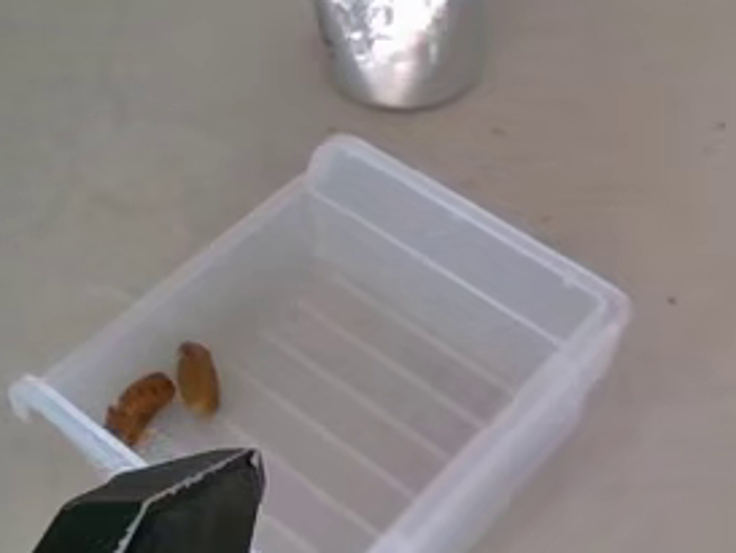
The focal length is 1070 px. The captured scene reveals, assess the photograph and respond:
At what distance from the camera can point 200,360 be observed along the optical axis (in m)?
0.29

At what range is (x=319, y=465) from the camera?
27.4 centimetres

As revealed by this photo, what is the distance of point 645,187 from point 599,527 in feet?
0.40

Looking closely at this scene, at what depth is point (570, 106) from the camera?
0.35m

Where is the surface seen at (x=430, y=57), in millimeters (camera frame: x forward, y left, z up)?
(350, -21, 69)

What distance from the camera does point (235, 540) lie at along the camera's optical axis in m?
0.10

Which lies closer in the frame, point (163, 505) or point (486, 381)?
point (163, 505)

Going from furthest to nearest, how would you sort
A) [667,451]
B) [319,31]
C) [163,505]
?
[319,31] → [667,451] → [163,505]

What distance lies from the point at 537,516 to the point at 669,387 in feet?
0.18

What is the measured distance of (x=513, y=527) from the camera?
0.26 metres

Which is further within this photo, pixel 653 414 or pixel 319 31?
pixel 319 31

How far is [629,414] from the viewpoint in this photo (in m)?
0.28

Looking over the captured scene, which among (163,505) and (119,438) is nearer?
(163,505)

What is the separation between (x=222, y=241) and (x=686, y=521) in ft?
0.47

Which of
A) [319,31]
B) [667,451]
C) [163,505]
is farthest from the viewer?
[319,31]

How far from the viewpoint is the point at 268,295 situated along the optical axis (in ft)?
1.01

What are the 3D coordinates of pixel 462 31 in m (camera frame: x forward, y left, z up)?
(0.350, -0.031, 0.078)

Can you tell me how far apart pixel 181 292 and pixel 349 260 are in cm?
4.8

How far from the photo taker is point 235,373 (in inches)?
11.59

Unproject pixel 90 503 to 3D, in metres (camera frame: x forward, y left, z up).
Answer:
(0.080, 0.020, -0.017)

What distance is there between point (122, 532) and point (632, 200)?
10.77 inches

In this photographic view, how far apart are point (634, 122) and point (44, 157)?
0.19 m

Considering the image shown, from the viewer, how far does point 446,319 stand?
11.71 inches
